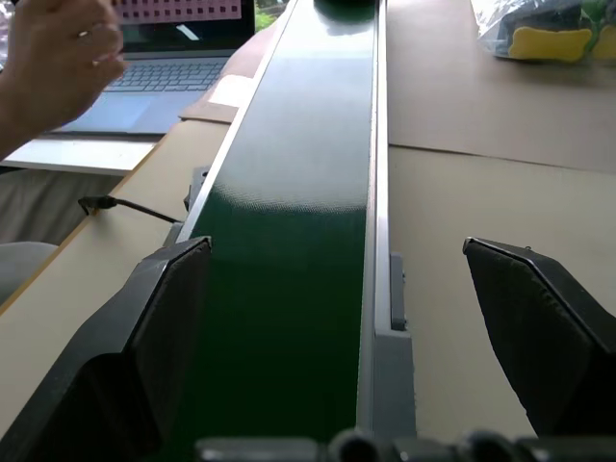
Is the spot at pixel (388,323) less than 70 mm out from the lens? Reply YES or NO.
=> NO
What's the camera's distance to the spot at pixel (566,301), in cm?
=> In camera coordinates, the spot at pixel (566,301) has a depth of 6.7 cm.
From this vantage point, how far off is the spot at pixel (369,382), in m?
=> The range from the camera to the spot at pixel (369,382) is 0.121 m.
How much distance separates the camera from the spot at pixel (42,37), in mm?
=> The range from the camera to the spot at pixel (42,37) is 266 mm.
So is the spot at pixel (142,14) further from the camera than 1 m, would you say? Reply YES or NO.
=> NO
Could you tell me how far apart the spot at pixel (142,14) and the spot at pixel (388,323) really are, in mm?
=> The spot at pixel (388,323) lies at a distance from the spot at pixel (142,14) of about 705 mm.
